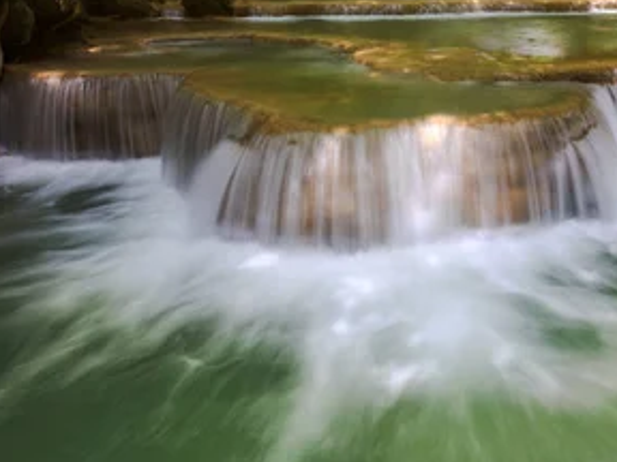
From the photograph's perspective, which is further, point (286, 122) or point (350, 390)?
point (286, 122)

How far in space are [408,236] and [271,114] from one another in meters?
1.51

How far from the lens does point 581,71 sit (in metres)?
6.71

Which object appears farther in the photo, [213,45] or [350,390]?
[213,45]

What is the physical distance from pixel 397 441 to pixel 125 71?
5.78 meters

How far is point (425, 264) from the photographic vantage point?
17.1ft

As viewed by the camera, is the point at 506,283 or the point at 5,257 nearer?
the point at 506,283

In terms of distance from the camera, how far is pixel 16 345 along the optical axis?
15.7 ft

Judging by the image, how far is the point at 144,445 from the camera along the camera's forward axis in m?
3.73

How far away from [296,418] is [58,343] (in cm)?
184

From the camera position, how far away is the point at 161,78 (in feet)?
25.3

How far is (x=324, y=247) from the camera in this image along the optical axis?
5430 mm

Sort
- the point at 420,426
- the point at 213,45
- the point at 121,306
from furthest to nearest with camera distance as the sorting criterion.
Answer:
1. the point at 213,45
2. the point at 121,306
3. the point at 420,426

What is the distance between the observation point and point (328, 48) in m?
8.95

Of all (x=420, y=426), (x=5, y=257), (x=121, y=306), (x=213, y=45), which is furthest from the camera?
(x=213, y=45)

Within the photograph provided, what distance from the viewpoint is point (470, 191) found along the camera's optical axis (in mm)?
5310

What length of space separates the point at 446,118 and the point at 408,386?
2.30 m

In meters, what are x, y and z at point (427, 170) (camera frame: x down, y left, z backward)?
(-0.49, -0.95, -5.20)

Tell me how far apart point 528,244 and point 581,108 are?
1424mm

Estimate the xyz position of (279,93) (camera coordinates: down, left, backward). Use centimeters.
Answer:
(-130, 24, -640)

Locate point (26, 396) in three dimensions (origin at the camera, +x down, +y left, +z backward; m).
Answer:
(0.95, 1.57, -4.25)

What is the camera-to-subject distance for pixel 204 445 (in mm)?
3701

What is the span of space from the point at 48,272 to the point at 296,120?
233 cm
